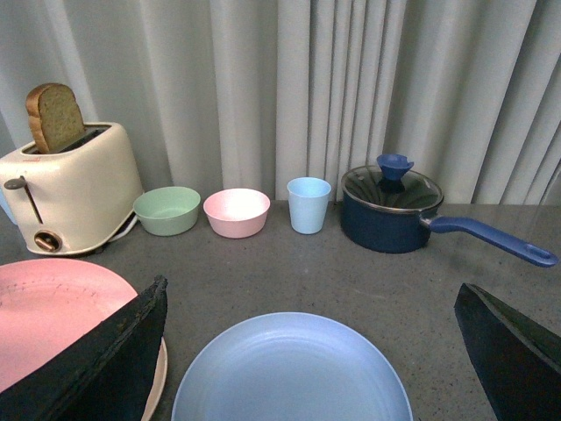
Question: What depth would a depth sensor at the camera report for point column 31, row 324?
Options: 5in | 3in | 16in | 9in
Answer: 16in

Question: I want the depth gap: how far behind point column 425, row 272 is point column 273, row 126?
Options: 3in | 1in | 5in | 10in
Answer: 5in

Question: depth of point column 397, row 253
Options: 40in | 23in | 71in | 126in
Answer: 23in

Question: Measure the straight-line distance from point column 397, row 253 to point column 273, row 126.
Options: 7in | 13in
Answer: 13in

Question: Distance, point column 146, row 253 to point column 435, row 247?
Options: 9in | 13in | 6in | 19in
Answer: 19in

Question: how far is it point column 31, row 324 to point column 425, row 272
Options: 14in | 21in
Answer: 21in

